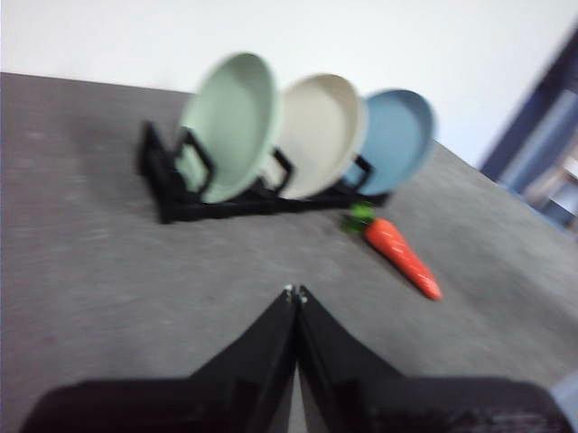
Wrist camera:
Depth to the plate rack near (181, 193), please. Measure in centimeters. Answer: 50.0cm
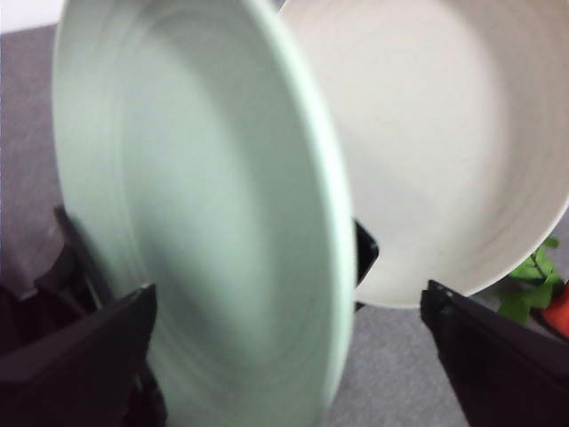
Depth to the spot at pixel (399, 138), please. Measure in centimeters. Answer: 22.9cm
